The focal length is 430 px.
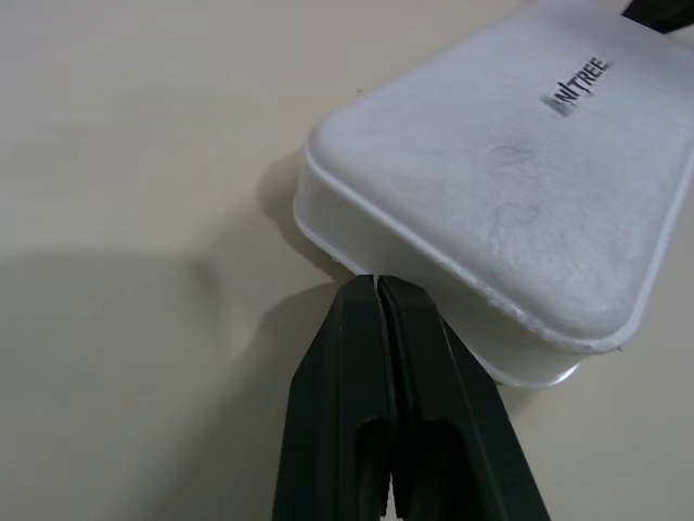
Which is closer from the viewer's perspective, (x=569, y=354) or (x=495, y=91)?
(x=569, y=354)

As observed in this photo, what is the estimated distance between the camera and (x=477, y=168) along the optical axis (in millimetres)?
99

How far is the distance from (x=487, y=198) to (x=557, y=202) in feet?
0.06

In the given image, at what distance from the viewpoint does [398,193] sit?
0.09 metres

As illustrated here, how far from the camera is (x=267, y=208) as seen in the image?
5.33 inches

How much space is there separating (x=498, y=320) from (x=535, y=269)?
0.48 inches

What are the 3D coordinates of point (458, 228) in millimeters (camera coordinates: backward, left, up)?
(-86, -22, 7)

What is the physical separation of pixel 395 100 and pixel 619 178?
0.200 ft

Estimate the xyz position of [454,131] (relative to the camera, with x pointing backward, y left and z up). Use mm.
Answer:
(-107, -27, 33)

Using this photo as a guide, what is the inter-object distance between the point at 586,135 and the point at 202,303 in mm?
115

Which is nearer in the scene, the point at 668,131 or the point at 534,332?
the point at 534,332

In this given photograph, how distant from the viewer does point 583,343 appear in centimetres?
7.8

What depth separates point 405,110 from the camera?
0.360 ft

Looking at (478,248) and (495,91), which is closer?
(478,248)

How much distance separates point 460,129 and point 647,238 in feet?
0.17

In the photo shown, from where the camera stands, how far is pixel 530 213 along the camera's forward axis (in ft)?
0.30

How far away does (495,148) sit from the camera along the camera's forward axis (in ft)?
0.35

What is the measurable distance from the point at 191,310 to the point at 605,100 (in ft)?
0.46

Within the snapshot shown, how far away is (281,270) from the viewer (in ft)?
0.40

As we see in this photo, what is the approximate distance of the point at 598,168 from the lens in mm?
108

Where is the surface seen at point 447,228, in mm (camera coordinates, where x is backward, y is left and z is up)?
(-86, -20, 7)
